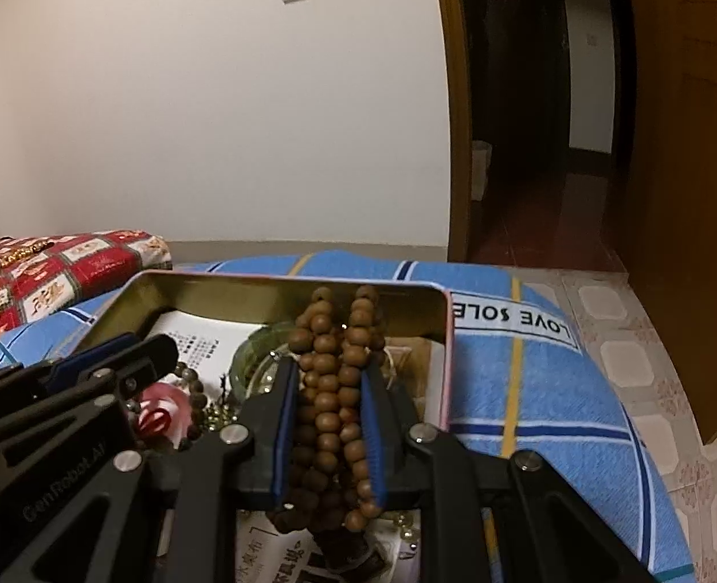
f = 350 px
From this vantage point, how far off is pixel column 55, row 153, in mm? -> 1236mm.
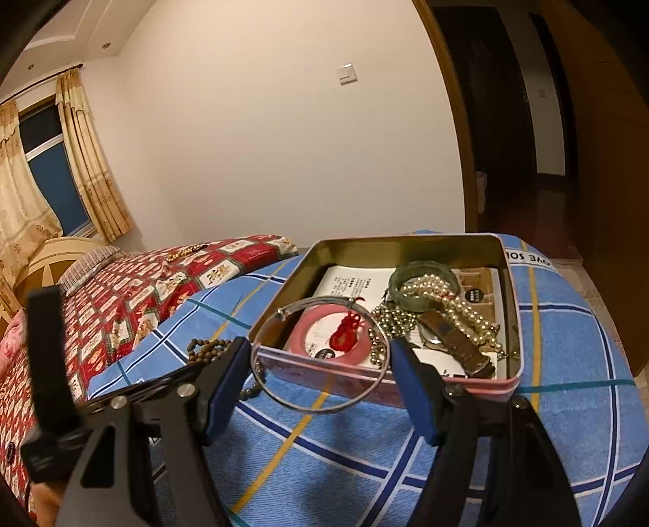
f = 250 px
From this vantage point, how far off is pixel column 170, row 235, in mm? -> 2037mm.
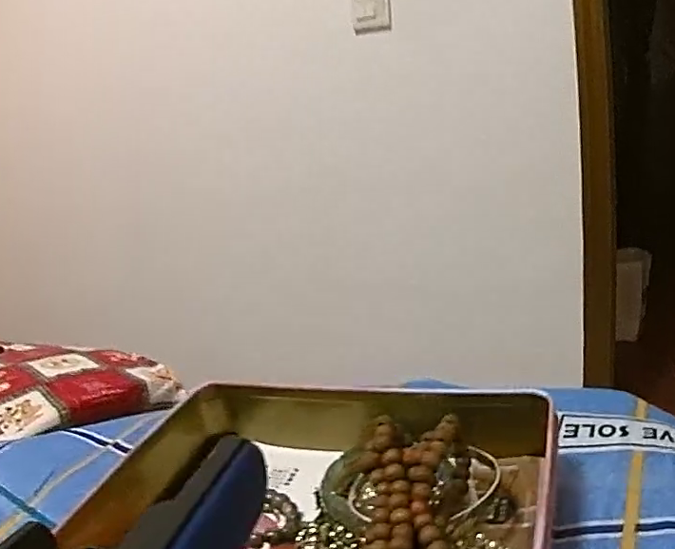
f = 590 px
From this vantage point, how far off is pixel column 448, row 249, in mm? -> 1267mm.
